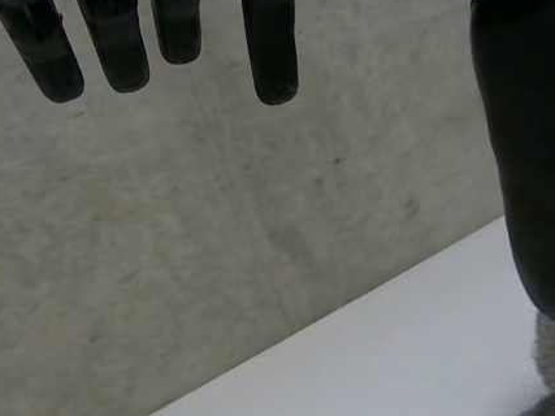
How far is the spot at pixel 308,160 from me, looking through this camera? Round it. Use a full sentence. The picture puts the spot at pixel 308,160 at a depth of 0.63 metres.
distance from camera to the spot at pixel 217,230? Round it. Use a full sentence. Looking through the camera, the spot at pixel 217,230 is about 0.58 metres away.
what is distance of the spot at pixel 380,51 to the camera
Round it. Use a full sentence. The spot at pixel 380,51 sits 0.68 metres from the camera.
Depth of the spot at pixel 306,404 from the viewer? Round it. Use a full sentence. In camera coordinates, the spot at pixel 306,404 has a depth of 0.45 metres.
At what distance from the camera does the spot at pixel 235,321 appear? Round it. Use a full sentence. The depth of the spot at pixel 235,321 is 0.58 metres.
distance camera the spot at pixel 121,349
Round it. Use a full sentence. In this image, the depth of the spot at pixel 121,349 is roughly 0.53 metres.
